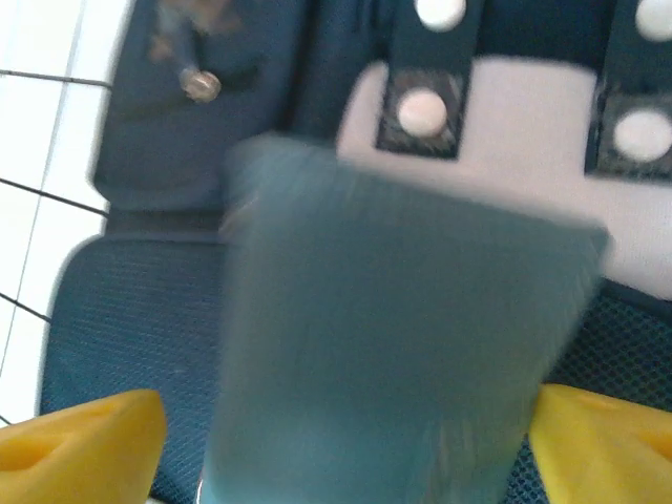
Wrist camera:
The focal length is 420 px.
- What is the depth value of the grey snap patches at (445, 143)?
- 12.1 centimetres
- Could you work out the distance between the spot at pixel (436, 415) and the grey snap patches at (445, 143)?
- 7.5 centimetres
- Quick one: depth of the spot at pixel (436, 415)?
- 9.7 centimetres
- the spot at pixel (601, 330) vs the spot at pixel (587, 406), which is further away
- the spot at pixel (601, 330)
